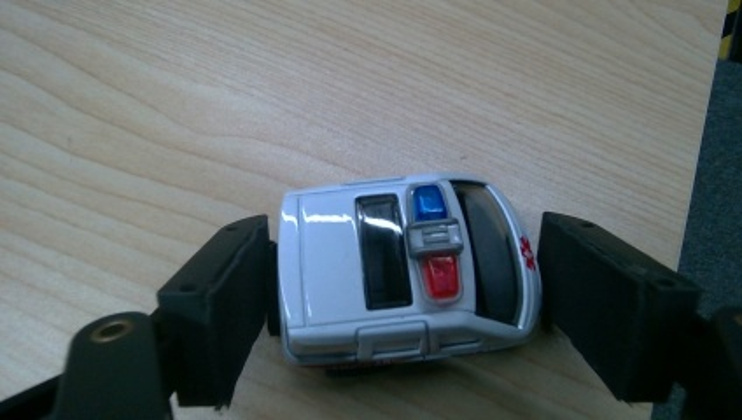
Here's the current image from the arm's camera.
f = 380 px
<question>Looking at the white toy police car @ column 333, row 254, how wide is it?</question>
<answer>approximately 2.0 in</answer>
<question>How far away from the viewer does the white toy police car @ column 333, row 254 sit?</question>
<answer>approximately 2.7 in</answer>
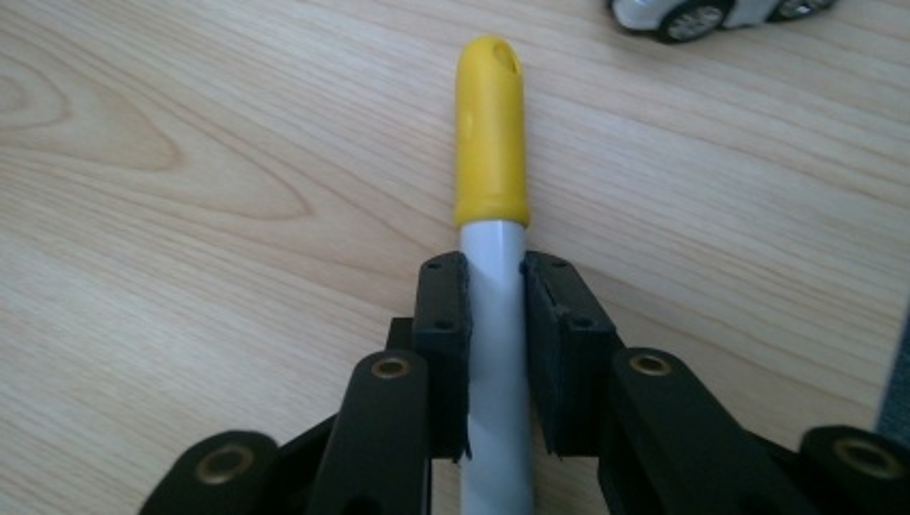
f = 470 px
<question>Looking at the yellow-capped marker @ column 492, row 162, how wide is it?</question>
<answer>approximately 0.5 in</answer>
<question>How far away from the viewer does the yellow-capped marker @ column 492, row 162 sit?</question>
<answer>approximately 3.5 in</answer>
